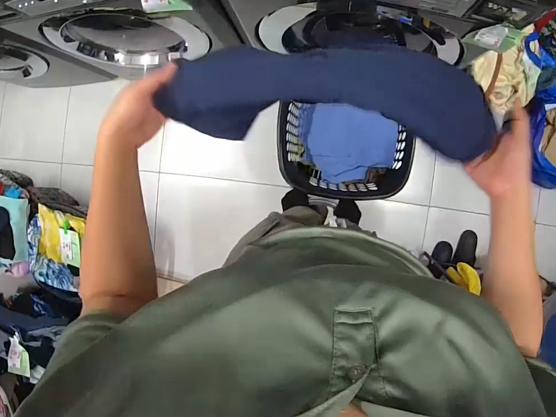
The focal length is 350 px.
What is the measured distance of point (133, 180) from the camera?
37.6 cm

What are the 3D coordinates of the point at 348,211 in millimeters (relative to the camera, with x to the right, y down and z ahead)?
(253, 9, 1245)

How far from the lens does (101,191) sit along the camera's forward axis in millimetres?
349

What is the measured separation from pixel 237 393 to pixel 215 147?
4.622ft

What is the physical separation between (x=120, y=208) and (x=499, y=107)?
3.651 feet

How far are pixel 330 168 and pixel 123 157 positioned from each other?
83.6 cm

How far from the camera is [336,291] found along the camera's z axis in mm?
242

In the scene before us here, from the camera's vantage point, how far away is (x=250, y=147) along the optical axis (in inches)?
60.77

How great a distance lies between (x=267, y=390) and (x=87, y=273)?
25.8cm

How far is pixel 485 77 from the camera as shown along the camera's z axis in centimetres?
89.1

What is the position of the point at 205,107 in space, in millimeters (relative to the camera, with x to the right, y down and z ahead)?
(-81, -114, 378)

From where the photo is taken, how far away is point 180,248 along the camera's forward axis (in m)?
1.49

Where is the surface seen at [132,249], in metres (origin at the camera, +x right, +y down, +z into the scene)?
(-0.159, 0.044, 0.359)

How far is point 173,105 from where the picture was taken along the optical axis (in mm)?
374

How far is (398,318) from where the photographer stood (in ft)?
0.72

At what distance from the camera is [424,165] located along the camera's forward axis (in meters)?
1.36

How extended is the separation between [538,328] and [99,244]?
1.647 feet
